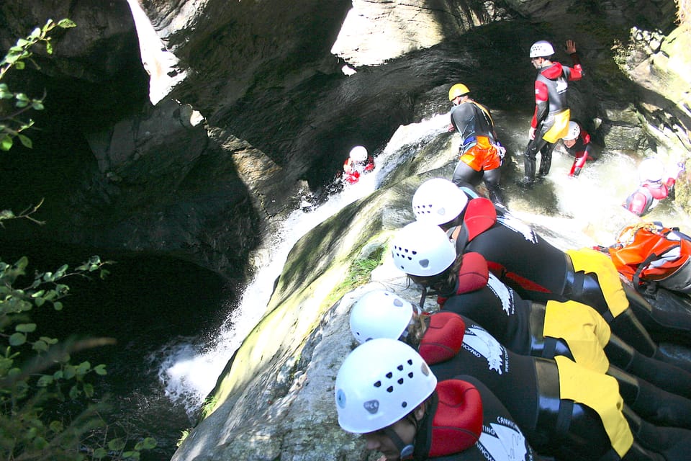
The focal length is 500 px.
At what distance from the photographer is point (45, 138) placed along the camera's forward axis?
8828mm

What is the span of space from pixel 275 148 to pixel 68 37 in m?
4.11

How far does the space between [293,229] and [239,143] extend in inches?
90.7

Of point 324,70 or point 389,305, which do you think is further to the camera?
point 324,70

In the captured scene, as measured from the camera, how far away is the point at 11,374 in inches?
73.5

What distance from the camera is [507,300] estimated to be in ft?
9.10

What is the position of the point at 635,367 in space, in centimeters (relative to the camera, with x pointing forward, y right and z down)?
(302, 176, 83)

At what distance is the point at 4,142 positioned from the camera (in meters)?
2.13

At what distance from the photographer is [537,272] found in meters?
3.22

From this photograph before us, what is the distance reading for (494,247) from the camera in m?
3.17

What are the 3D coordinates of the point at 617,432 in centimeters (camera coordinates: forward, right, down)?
(224, 123, 91)

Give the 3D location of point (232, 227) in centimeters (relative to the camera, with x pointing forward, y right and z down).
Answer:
(1066, -243, -5)

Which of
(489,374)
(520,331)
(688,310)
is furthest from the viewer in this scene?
(688,310)

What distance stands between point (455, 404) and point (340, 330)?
2055 millimetres

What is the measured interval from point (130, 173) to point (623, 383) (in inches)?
344

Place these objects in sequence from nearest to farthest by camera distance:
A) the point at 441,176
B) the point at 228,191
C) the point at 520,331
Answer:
the point at 520,331, the point at 441,176, the point at 228,191

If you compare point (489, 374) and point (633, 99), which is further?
point (633, 99)

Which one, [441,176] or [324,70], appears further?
[324,70]

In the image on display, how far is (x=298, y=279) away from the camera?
6934mm

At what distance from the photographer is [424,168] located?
26.0ft

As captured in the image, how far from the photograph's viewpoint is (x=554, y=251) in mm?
3311

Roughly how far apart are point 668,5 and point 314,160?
22.5ft

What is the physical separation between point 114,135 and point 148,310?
4.16m
